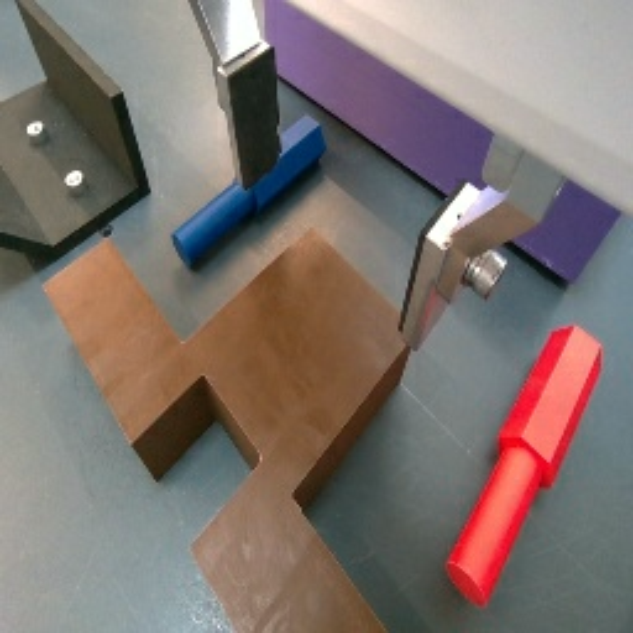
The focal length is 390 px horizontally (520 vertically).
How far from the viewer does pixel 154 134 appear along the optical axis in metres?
0.254

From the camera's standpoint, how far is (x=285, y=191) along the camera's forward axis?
232mm

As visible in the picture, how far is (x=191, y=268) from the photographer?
0.204m

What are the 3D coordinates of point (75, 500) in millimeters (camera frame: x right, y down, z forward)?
(-92, 54, 150)

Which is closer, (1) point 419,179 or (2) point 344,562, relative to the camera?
(2) point 344,562

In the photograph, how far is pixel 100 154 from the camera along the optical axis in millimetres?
234

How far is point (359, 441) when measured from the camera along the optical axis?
164 millimetres

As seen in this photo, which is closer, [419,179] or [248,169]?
[248,169]

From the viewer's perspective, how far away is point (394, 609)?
5.37 inches

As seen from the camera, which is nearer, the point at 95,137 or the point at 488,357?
the point at 488,357

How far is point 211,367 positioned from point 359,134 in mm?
172

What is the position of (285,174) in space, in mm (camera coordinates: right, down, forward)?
(-14, -60, 219)

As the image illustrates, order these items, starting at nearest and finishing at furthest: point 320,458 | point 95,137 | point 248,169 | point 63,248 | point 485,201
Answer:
1. point 485,201
2. point 320,458
3. point 248,169
4. point 63,248
5. point 95,137

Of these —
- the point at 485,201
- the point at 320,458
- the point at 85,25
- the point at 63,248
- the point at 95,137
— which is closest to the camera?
the point at 485,201

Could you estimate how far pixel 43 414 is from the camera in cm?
16.6

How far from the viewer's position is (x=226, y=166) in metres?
0.241

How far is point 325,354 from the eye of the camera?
0.483ft

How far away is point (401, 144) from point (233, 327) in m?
0.145

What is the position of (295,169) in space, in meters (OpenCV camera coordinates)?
(-0.008, -0.064, 0.223)

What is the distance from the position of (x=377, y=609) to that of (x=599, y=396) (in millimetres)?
127

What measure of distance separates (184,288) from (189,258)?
0.013m

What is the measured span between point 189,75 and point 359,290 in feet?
0.690

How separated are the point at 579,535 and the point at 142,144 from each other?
0.916ft
